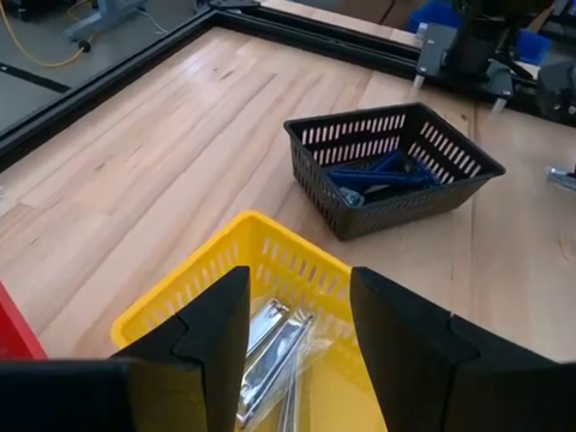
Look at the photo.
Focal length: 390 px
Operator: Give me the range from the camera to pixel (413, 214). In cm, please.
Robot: Pixel (413, 214) sits about 32.2 centimeters away.
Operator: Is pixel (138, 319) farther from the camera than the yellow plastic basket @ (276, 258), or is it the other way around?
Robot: The yellow plastic basket @ (276, 258), by depth.
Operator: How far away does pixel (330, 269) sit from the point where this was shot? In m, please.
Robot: Maybe 0.229 meters.
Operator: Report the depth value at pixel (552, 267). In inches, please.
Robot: Roughly 13.1 inches.
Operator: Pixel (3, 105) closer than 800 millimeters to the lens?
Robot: No
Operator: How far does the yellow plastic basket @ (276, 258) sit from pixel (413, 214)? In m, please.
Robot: Estimated: 0.136 meters.
